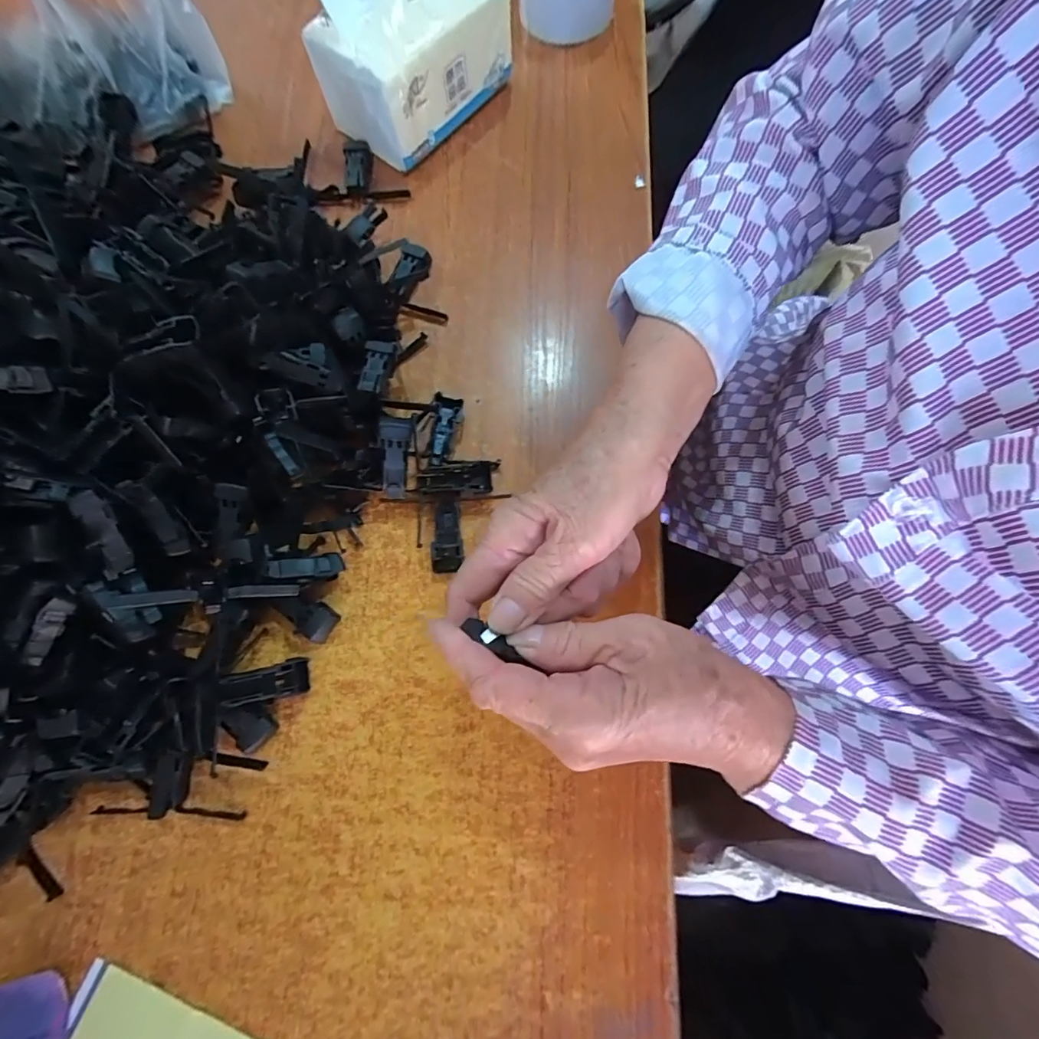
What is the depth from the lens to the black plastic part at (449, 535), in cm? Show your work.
Edge pixels: (442, 496), (448, 573)
Real size parallel to the image plane ≈ 5.0 cm
Size in pixels = sqrt((448 - 442)^2 + (573 - 496)^2) = 77 px
Focal length ≈ 470 px
Distance = focal length * real size / size in pixels = 470 * 5.0 / 77 = 30.5 cm
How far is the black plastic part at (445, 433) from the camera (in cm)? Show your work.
Edge pixels: (440, 392), (433, 465)
Real size parallel to the image plane ≈ 5.0 cm
Size in pixels = sqrt((440 - 433)^2 + (465 - 392)^2) = 73 px
Distance = focal length * real size / size in pixels = 470 * 5.0 / 73 = 32.2 cm
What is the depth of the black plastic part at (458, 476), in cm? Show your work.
Edge pixels: (416, 478), (492, 478)
Real size parallel to the image plane ≈ 5.1 cm
Size in pixels = 492 - 416 = 76 px
Distance = focal length * real size / size in pixels = 470 * 5.1 / 76 = 31.5 cm
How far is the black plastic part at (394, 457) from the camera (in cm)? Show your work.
Edge pixels: (396, 417), (396, 498)
Real size parallel to the image plane ≈ 5.1 cm
Size in pixels = 498 - 417 = 81 px
Distance = focal length * real size / size in pixels = 470 * 5.1 / 81 = 29.6 cm
